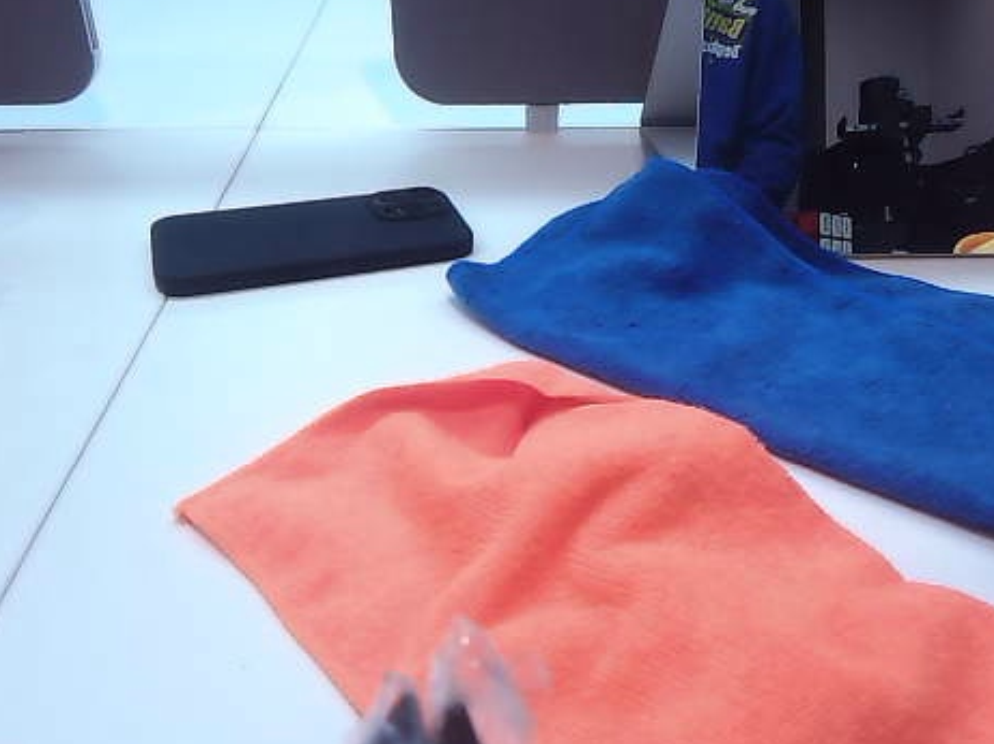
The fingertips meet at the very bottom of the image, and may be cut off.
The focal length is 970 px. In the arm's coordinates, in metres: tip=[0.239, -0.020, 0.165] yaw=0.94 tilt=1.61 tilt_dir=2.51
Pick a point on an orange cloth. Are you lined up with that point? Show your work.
Orange cloth: at (758, 697)
Where the gripper would land, going straight down: below the image
Offset right in the image ~ 0.067 m
Offset up in the image ~ 0.118 m
Image right, in the arm's axes = (cos(yaw), sin(yaw)) = (cos(0.94), sin(0.94)) = (0.590, 0.808)
Image up, in the arm's axes = (-sin(yaw), cos(yaw)) = (-0.808, 0.590)
Move = offset right * image right + offset up * image up = 0.067 * (0.590, 0.808) + 0.118 * (-0.808, 0.590) = (-0.056, 0.124) m
New position = tip + move = (0.239, -0.020) + (-0.056, 0.124) = (0.183, 0.104) m
Distance to move = sqrt((-0.056)**2 + 0.124**2) = 0.136 m
Lined up (within 0.02 m)? 0.136 >= 0.02, so no
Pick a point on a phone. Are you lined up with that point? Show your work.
Phone: at (205, 252)
Where the gripper would land, going straight down: below the image
Offset right in the image ~ -0.157 m
Offset up in the image ~ 0.397 m
Image right, in the arm's axes = (cos(yaw), sin(yaw)) = (cos(0.94), sin(0.94)) = (0.590, 0.808)
Image up, in the arm's axes = (-sin(yaw), cos(yaw)) = (-0.808, 0.590)
Move = offset right * image right + offset up * image up = -0.157 * (0.590, 0.808) + 0.397 * (-0.808, 0.590) = (-0.413, 0.107) m
New position = tip + move = (0.239, -0.020) + (-0.413, 0.107) = (-0.174, 0.087) m
Distance to move = sqrt((-0.413)**2 + 0.107**2) = 0.427 m
Lined up (within 0.02 m)? 0.427 >= 0.02, so no
